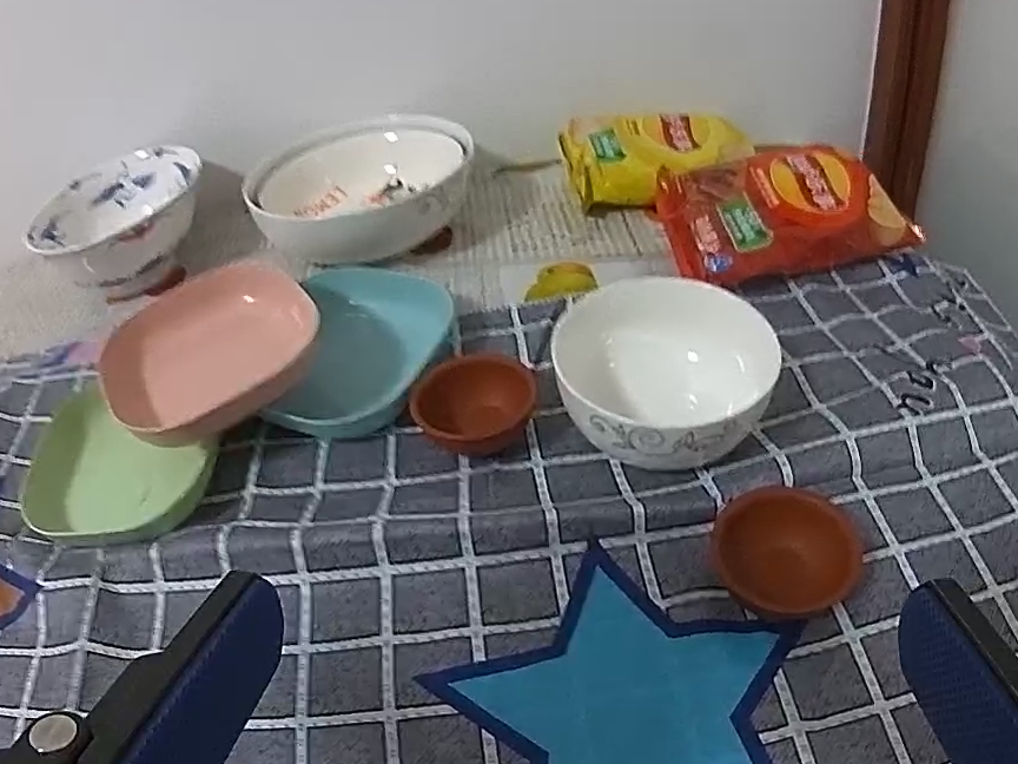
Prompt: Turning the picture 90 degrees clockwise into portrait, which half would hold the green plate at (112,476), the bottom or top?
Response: top

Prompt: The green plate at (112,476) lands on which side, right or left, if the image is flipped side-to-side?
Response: right

